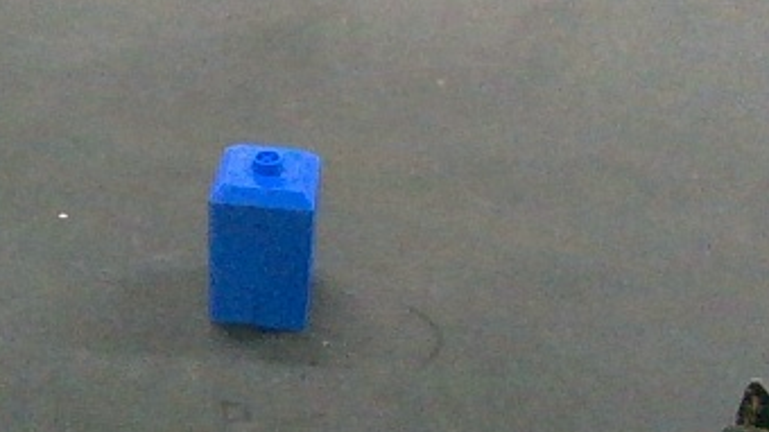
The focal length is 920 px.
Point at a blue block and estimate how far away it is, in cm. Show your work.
Pixel: (265, 238)
Endpoints: (253, 328), (267, 147)
Span in pixels = √((267 - 253)² + (328 - 147)²) = 182 px
Real span ≈ 8.3 cm
Distance = focal length · real span / span in pixels = 920 · 8.3 / 182 = 42.0 cm
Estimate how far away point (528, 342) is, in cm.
41.9
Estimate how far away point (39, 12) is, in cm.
75.1
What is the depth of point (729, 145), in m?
0.60
